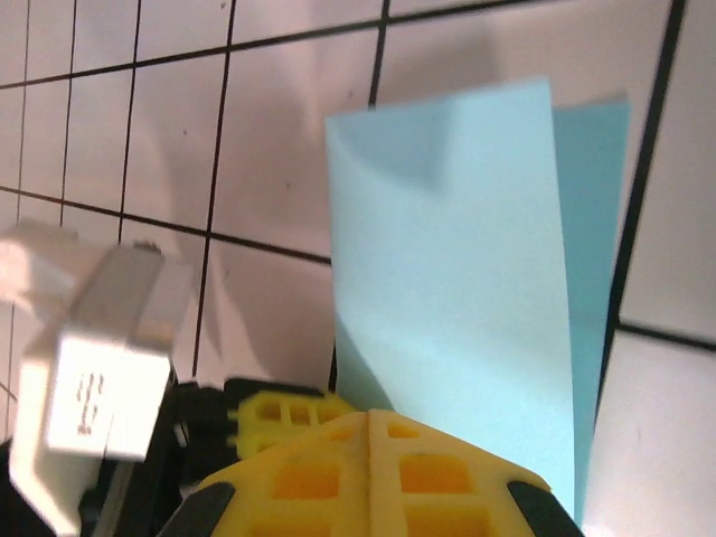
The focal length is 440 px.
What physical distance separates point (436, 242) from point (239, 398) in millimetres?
91

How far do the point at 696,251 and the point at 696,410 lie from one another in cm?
4.4

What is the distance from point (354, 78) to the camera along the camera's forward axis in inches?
7.32

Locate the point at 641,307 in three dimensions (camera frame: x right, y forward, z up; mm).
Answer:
(82, 127, -10)

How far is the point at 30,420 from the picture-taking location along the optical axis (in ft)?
0.321

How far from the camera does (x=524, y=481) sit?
0.206 ft

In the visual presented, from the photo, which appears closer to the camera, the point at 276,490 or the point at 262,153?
the point at 276,490

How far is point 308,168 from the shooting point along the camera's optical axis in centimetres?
20.2

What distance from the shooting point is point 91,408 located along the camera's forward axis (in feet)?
0.324

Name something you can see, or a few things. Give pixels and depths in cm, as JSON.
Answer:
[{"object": "sheet", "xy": [459, 246], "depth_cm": 15.0}]

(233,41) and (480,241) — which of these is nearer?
(480,241)

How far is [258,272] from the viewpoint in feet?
0.729

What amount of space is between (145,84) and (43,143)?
17.2 cm

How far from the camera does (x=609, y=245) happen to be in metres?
0.132

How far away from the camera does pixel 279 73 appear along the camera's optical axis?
212 mm

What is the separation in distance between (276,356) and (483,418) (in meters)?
0.105

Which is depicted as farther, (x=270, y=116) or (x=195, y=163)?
(x=195, y=163)

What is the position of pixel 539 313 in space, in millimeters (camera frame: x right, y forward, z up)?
(58, 141, -13)
